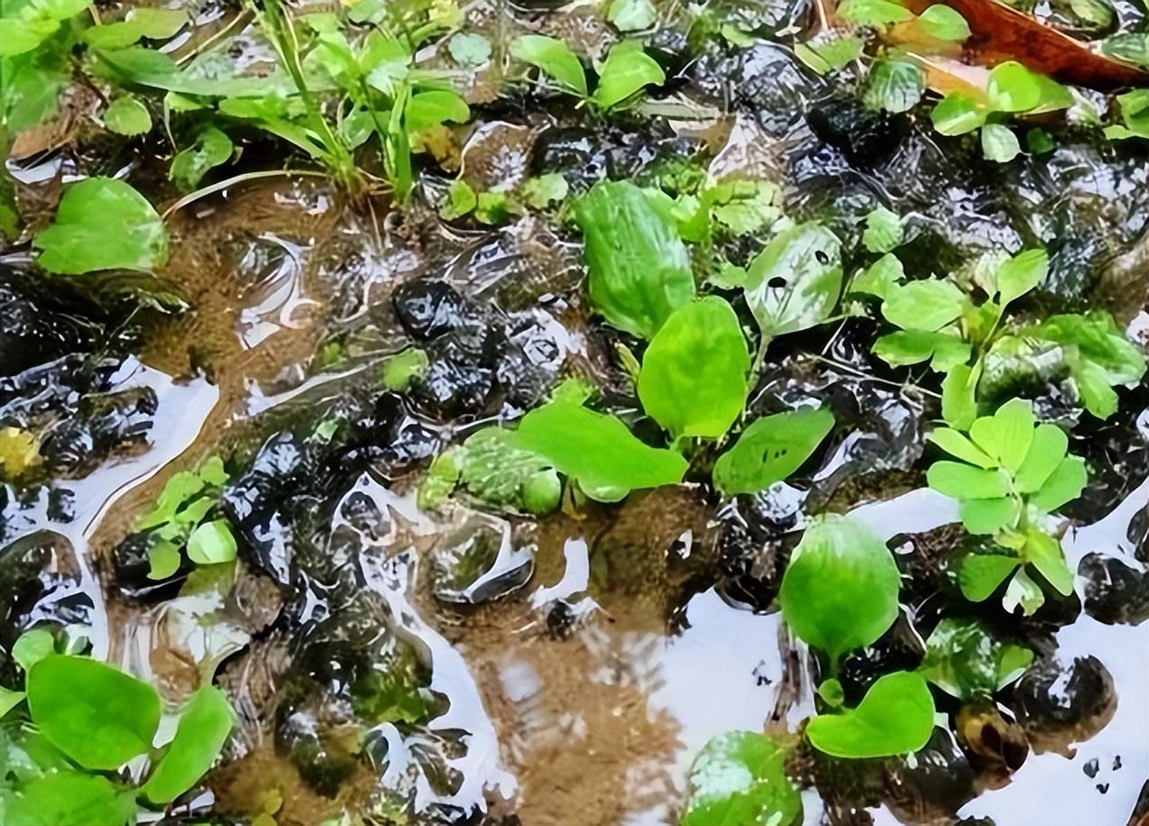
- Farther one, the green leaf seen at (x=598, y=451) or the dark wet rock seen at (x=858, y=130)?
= dark wet rock
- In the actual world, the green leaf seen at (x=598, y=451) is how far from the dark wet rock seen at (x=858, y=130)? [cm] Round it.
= 18
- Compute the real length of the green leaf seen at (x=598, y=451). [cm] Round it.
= 5
